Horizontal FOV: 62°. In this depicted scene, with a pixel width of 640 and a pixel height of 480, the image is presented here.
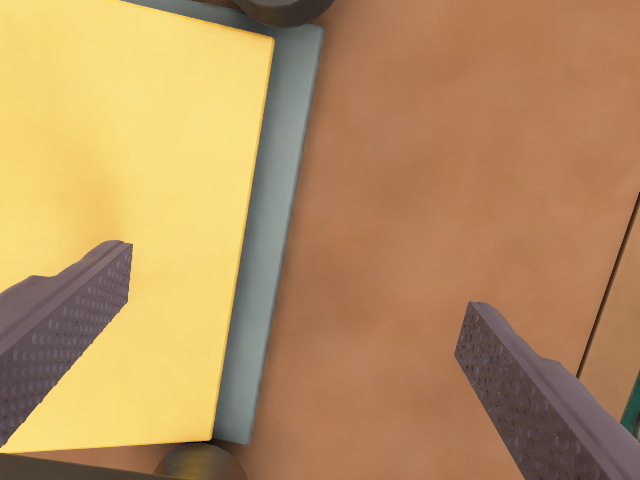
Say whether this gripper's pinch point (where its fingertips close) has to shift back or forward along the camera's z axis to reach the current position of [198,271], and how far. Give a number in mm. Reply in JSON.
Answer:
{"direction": "forward", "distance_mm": 39}

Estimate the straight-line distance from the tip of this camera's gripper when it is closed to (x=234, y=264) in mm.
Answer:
56

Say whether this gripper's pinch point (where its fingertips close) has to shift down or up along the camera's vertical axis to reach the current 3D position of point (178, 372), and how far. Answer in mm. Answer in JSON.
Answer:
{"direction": "down", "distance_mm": 40}

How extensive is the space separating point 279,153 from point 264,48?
0.159 ft

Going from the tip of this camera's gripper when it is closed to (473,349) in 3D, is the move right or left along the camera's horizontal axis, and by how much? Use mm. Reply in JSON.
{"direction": "right", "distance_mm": 64}

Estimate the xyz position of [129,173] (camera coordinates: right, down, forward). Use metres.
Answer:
(-0.079, -0.028, 0.222)

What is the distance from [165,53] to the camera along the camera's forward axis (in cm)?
21.3

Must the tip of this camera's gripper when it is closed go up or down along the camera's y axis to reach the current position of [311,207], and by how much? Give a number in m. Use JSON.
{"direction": "up", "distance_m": 0.040}

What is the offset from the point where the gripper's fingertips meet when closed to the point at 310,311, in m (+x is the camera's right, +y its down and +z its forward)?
(0.003, 0.014, 0.073)

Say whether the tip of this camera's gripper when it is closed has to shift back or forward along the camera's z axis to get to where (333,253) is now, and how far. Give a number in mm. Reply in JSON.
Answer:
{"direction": "forward", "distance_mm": 65}

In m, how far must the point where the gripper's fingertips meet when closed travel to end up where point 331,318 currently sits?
0.08

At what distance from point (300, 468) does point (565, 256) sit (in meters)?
0.18

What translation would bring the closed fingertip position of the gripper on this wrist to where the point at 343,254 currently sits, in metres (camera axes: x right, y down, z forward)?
(0.020, -0.016, 0.064)

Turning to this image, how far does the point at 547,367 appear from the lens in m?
0.16

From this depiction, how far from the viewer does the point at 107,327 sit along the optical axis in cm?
23.9

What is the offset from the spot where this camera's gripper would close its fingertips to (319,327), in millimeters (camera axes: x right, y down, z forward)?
(8, 22, 75)

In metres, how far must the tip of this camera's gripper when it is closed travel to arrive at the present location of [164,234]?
0.07

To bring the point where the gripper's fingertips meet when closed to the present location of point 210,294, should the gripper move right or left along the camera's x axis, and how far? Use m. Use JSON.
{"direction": "left", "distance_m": 0.043}

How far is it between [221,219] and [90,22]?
93 millimetres

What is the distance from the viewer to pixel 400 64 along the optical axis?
24.7cm
